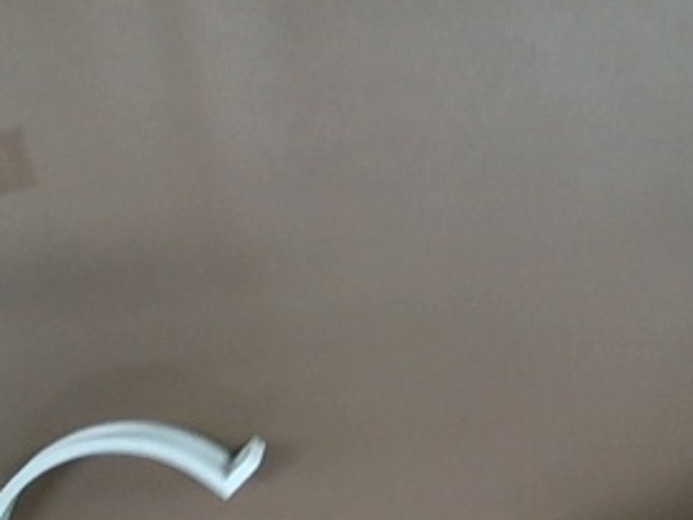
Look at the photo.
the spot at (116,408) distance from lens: 49.8 cm
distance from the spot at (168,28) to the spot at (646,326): 28.1 cm
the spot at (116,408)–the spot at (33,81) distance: 16.8 cm
